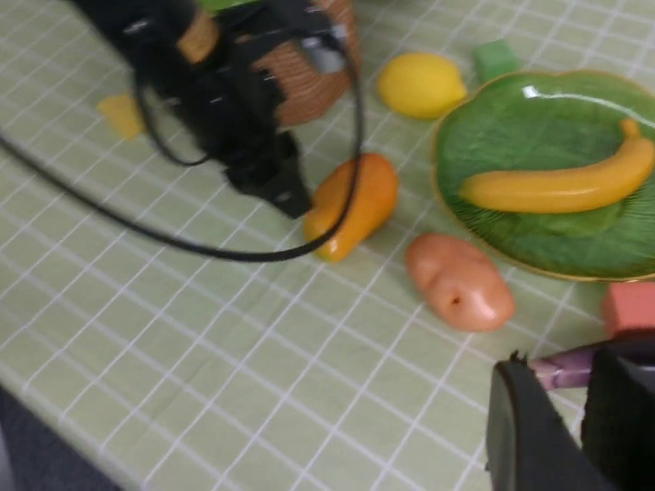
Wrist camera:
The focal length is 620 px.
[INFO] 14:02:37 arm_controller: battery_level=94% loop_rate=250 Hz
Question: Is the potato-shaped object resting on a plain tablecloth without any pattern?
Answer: No, the cloth beneath it has a pattern of white grid lines.

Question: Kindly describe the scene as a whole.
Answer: Several imitation foods and small coloured blocks are spread across a table with a pale green, white-lined cloth. A leaf-like green dish holds a yellow, curved fruit on the right. Dark robotic equipment with a looping black cable extends over the table from the upper left, and dark gripper fingers appear at the lower right.

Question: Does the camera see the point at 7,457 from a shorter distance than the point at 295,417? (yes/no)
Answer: no

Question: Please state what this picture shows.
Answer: The picture shows robotic grippers above a table covered with a checked cloth, on which toy fruits, vegetables and coloured blocks are arranged.

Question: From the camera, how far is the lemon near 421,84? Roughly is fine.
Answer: 62 cm

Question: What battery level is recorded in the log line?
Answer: 94%

